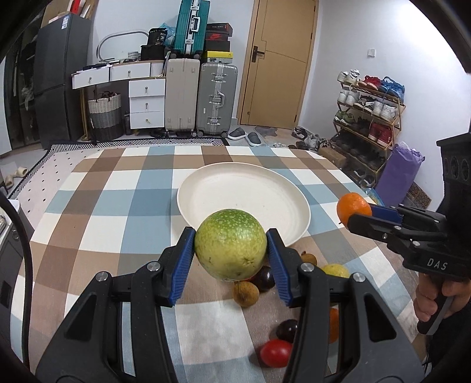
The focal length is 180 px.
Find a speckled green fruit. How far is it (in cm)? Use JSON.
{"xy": [231, 244], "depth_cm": 9.5}
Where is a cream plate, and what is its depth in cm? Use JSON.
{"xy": [206, 200], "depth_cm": 27.7}
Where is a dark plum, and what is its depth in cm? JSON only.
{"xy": [287, 330], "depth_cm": 11.5}
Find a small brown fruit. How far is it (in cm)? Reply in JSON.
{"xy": [246, 295], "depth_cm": 14.3}
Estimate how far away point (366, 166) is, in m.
1.221
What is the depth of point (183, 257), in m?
0.085
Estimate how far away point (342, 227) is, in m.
0.267
